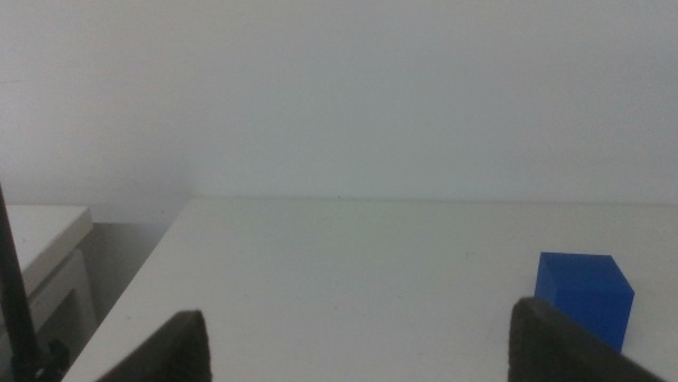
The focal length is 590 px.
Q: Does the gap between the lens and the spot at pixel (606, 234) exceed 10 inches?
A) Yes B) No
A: A
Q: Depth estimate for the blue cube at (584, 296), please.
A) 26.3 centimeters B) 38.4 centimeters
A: B
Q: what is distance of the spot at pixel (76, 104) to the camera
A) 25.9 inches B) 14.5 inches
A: A
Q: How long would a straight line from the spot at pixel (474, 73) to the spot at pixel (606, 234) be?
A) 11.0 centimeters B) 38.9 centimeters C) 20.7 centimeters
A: C
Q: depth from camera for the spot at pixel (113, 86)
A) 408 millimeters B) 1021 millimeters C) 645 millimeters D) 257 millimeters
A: C
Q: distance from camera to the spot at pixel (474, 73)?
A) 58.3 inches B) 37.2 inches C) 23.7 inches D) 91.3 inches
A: C
